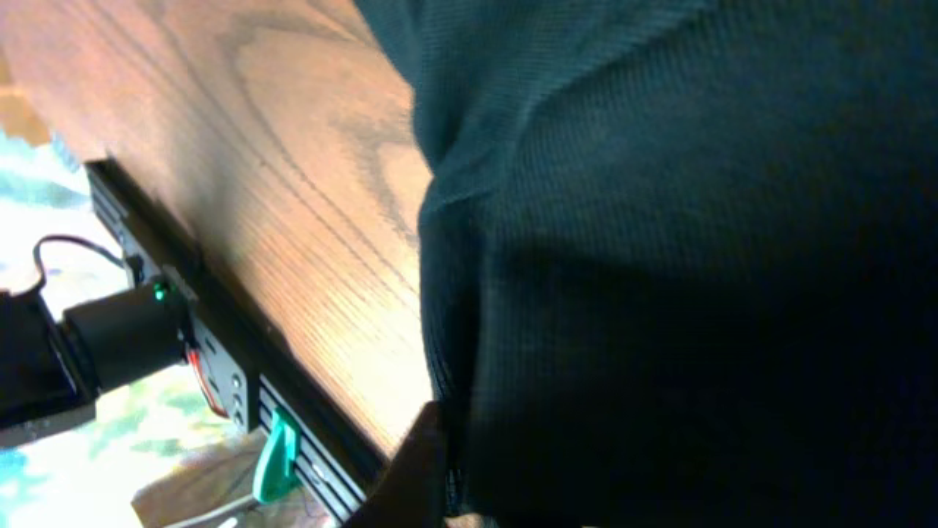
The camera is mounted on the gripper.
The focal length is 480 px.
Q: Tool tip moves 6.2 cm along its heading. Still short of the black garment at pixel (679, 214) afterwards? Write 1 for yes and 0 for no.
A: 0
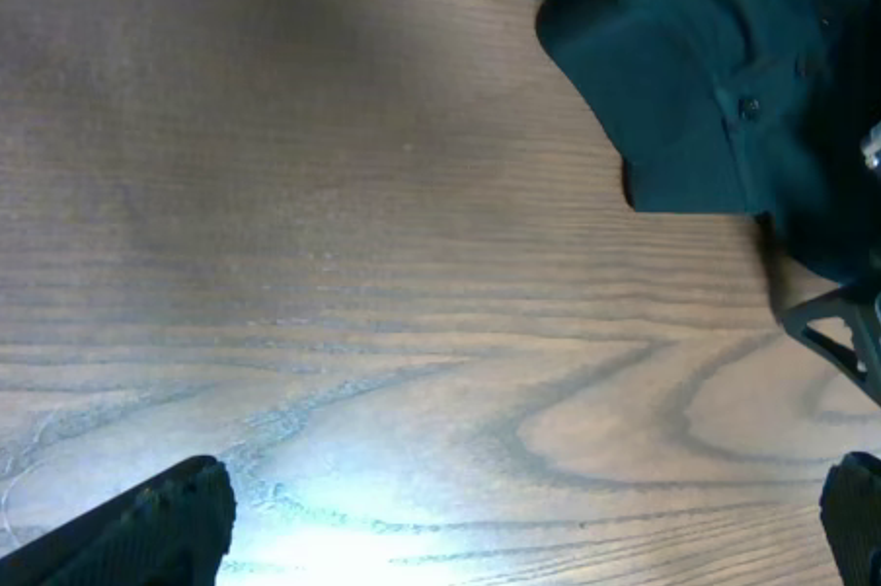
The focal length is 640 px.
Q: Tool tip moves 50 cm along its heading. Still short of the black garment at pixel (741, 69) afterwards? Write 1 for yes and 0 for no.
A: 0
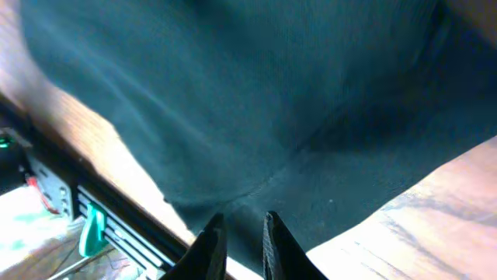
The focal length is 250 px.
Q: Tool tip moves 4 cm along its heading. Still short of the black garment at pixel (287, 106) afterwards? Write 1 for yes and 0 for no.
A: 1
